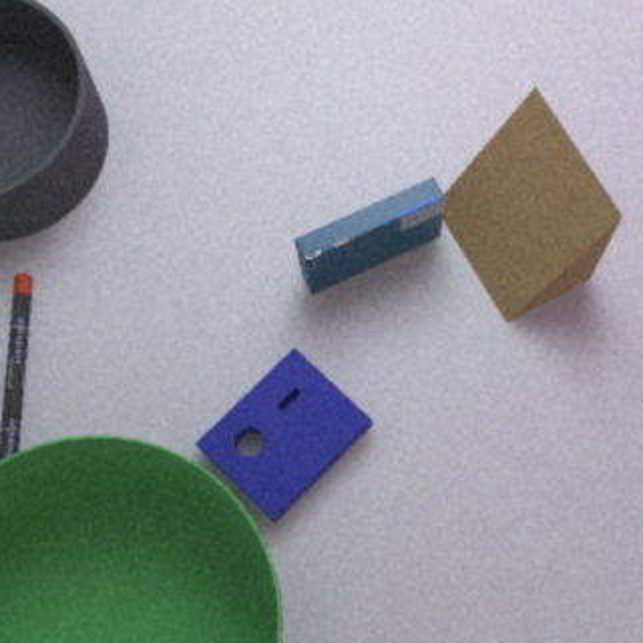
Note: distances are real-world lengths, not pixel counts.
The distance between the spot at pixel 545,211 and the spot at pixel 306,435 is 16.8 cm.
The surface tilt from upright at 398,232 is 0°.
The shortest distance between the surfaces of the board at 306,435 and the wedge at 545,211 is 9.3 cm.
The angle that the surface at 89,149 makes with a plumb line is 2°.
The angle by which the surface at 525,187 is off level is 57°.
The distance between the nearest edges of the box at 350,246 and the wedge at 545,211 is 0.6 cm.
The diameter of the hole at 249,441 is 1.6 cm.
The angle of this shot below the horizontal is 71°.
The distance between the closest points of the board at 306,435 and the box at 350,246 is 3.5 cm.
